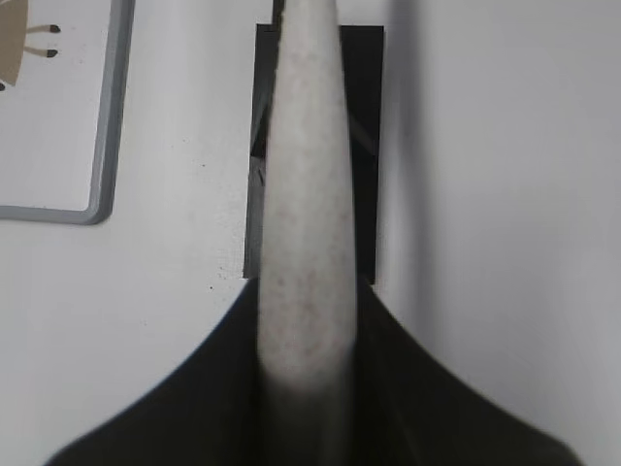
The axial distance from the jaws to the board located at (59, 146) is 193 millimeters.
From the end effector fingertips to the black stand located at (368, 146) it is 151 millimeters.
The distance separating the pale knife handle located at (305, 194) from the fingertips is 45 millimeters.
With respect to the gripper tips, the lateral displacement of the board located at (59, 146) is 150 millimeters to the left.
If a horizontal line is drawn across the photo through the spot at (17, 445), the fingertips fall above it.
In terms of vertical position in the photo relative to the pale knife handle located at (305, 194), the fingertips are further down.
